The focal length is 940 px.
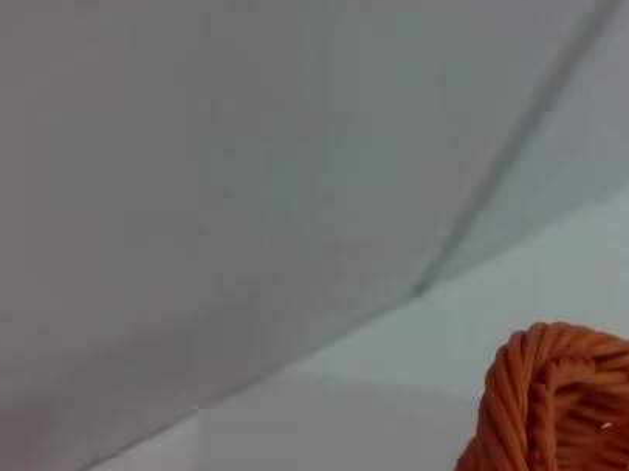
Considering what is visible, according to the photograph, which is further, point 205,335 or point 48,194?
point 205,335

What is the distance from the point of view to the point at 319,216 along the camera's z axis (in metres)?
0.280

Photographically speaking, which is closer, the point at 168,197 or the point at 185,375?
the point at 168,197

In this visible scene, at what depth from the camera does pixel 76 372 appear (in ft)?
0.849

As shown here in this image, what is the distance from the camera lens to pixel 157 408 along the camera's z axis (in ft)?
1.038

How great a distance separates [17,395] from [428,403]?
17.2 cm

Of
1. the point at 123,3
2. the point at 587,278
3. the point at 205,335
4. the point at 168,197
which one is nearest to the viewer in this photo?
the point at 123,3

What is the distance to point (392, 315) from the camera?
1.279 ft

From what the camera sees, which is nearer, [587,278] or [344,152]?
[344,152]

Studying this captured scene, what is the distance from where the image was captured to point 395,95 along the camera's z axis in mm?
252

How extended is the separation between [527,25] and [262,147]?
94 millimetres

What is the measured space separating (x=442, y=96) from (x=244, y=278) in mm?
78

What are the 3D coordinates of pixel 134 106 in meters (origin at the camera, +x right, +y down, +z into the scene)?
(-0.036, -0.026, 0.185)

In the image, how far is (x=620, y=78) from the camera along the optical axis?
35.4 centimetres

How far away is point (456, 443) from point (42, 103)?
0.793 feet

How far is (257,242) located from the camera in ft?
0.877

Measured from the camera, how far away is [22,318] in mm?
219

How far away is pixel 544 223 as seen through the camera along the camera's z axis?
0.434 meters

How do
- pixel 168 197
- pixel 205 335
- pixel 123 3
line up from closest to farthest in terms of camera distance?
pixel 123 3 < pixel 168 197 < pixel 205 335

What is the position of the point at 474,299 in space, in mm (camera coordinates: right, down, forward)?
(68, 27, 404)

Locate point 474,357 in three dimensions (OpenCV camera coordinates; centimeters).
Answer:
(6.4, 4.9, 38.6)

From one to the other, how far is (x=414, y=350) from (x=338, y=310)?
46 millimetres

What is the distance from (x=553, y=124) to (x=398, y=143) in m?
0.096
